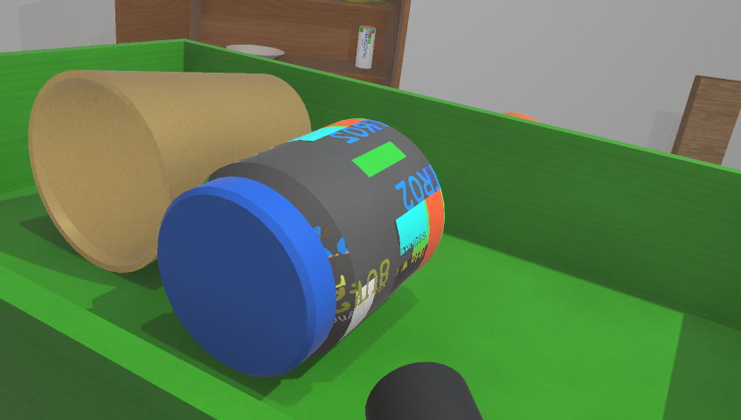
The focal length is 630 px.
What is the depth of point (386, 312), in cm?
27.3
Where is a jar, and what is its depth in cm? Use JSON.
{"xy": [299, 243], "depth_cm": 19.0}
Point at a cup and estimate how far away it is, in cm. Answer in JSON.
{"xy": [117, 157], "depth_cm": 31.4}
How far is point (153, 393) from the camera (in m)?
0.108
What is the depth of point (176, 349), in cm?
23.2
